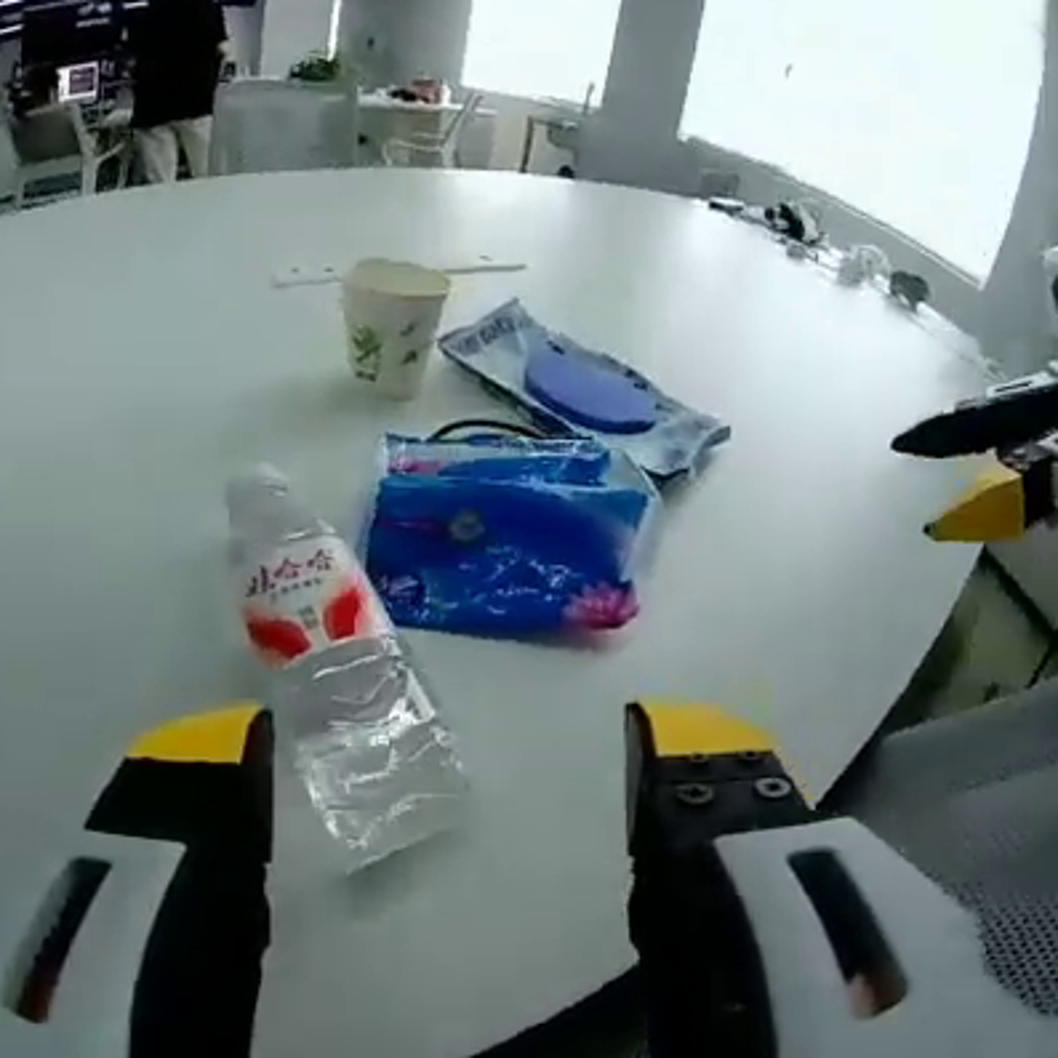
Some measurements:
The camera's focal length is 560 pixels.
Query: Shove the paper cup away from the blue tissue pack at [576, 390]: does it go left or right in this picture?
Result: left
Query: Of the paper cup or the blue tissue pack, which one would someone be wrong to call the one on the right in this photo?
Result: the paper cup
